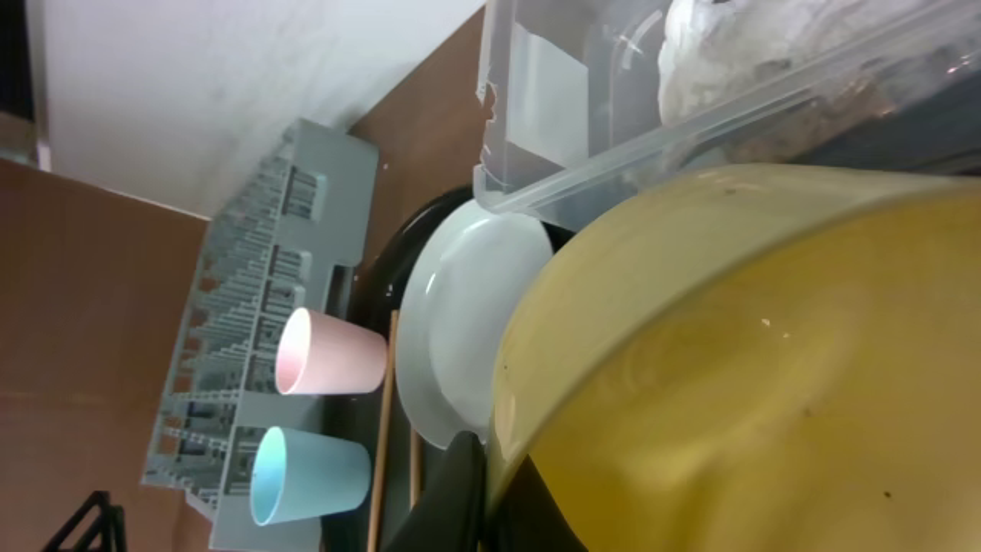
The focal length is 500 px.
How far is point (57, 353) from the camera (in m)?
0.913
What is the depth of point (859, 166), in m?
0.203
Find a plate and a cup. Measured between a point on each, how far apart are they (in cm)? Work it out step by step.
Plate: pixel (485, 255), depth ≈ 39.3 cm
Cup: pixel (331, 354), depth ≈ 42.4 cm
Gap across the image ≈ 15.5 cm
Depth gap = 42.4 - 39.3 = 3.1 cm
Distance = √(gap across the image² + depth gap²) = √(15.5² + 3.1²) = 15.8 cm
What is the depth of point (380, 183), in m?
0.609
